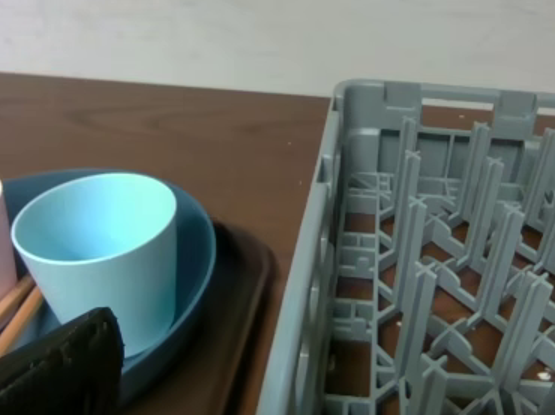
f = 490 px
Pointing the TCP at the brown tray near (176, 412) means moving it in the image down.
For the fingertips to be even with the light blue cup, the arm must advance 166 millimetres.
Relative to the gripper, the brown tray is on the left.
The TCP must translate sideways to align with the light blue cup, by 147 millimetres to the left.
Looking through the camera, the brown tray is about 245 millimetres away.
